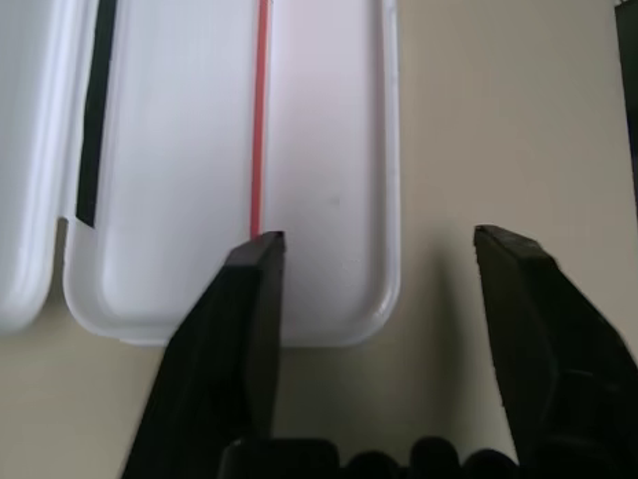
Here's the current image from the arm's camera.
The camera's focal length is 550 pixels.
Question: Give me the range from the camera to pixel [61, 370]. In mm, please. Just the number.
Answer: 150

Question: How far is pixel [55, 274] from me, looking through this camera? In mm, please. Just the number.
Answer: 151

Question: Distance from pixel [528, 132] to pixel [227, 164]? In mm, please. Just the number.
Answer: 86

